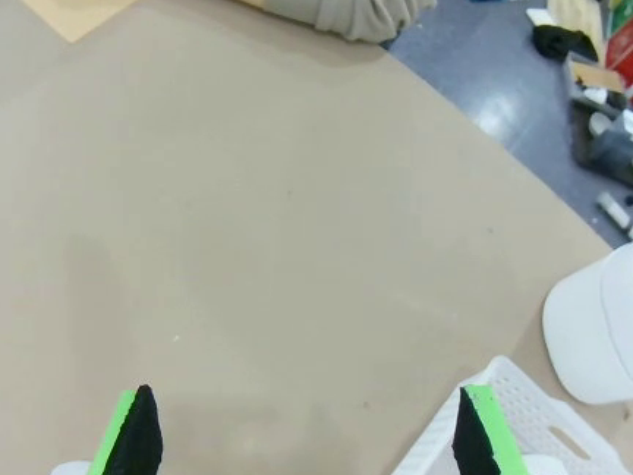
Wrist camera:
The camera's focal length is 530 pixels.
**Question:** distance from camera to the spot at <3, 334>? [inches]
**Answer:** 14.8

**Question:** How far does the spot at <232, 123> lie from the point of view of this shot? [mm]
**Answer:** 483

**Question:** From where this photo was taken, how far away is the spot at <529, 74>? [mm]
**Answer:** 1833

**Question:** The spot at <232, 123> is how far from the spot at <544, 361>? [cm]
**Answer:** 36.7

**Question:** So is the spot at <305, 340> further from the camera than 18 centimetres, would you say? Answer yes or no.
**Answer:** yes

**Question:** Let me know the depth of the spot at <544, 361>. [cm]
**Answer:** 46.0

